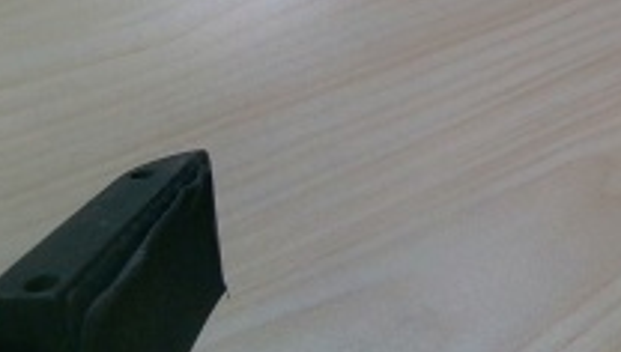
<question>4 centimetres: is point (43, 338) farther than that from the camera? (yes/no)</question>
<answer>Yes.</answer>
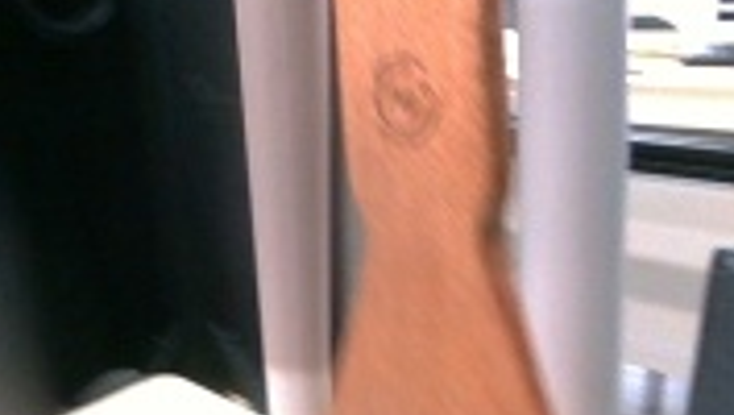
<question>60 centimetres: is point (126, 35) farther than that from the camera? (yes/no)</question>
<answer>Yes.</answer>
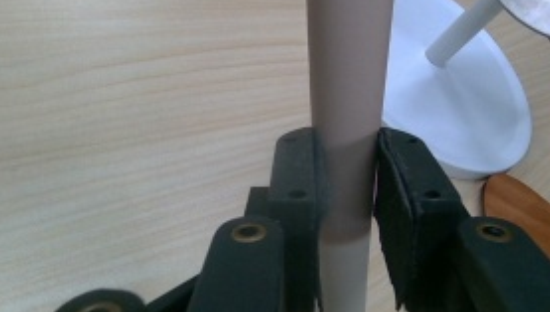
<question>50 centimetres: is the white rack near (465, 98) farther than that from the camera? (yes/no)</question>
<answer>No.</answer>
